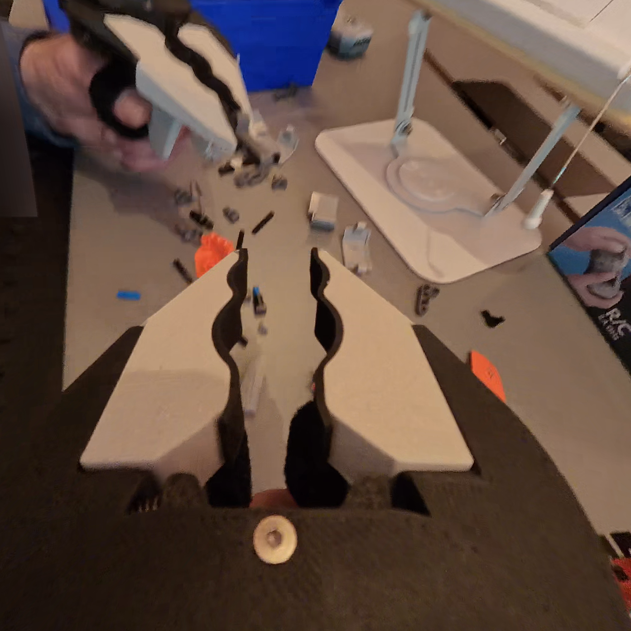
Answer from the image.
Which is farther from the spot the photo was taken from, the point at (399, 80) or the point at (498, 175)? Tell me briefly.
The point at (399, 80), it's more distant.

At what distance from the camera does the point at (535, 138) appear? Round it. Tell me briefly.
I'd estimate 50 centimeters.

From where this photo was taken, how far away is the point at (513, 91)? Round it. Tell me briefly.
Maybe 57 centimeters.

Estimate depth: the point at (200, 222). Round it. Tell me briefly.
I'd estimate 30 centimeters.

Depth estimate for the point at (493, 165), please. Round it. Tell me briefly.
About 45 centimeters from the camera.

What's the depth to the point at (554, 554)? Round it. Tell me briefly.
I'd estimate 6 centimeters.

